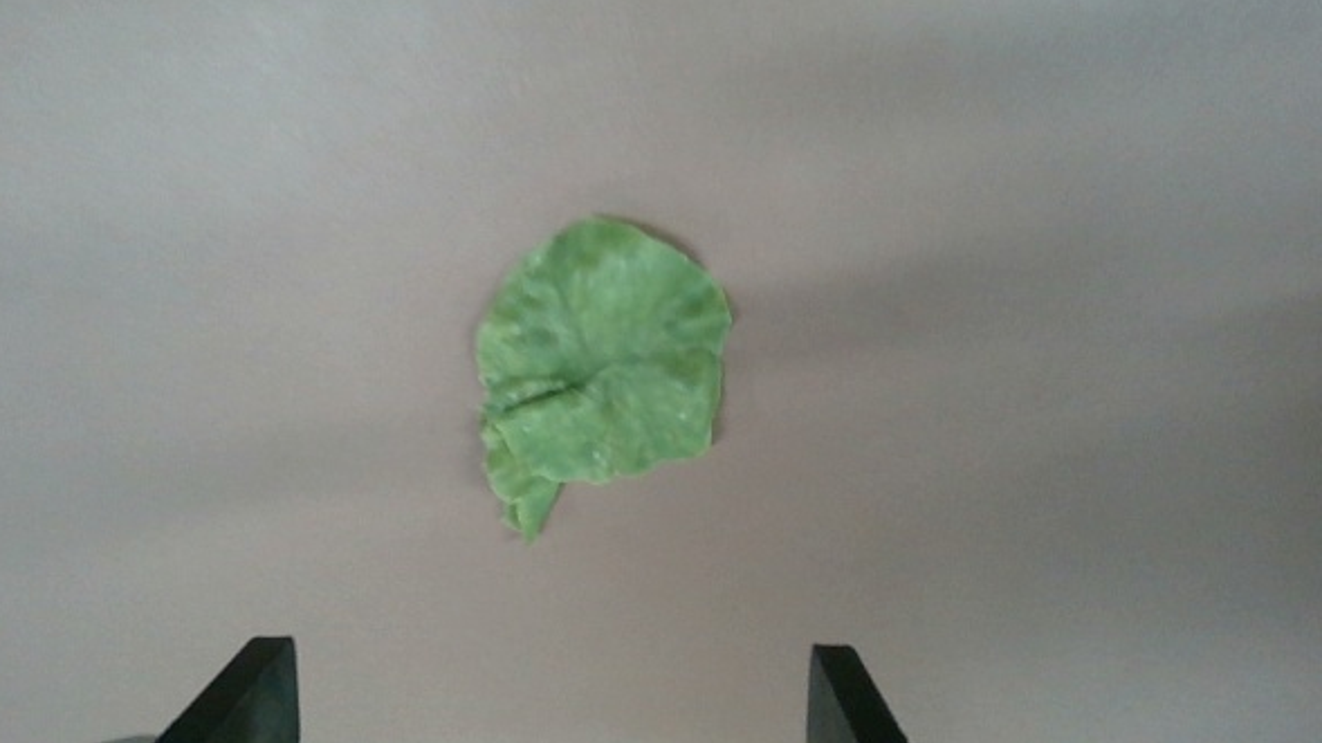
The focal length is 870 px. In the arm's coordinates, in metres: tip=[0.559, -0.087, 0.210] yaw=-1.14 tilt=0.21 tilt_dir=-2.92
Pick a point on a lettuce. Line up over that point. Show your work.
Lettuce: at (604, 371)
Where the gripper would land: (607, 365)
Error right in the picture: about -0.001 m
Error up in the picture: about -0.003 m
Picture right, in the arm's axes = (cos(yaw), sin(yaw)) = (cos(-1.14), sin(-1.14)) = (0.418, -0.909)
Picture up, in the arm's axes = (-sin(yaw), cos(yaw)) = (0.909, 0.418)
Move = error right * picture right + error up * picture up = -0.001 * (0.418, -0.909) + (-0.003) * (0.909, 0.418) = (-0.003, 0.000) m
New position = tip + move = (0.559, -0.087) + (-0.003, 0.000) = (0.556, -0.087) m
Length of the move = sqrt((-0.003)^2 + 0.000^2) = 0.003 m
Lined up before the move (within 0.02 m)? 0.003 < 0.02, so yes
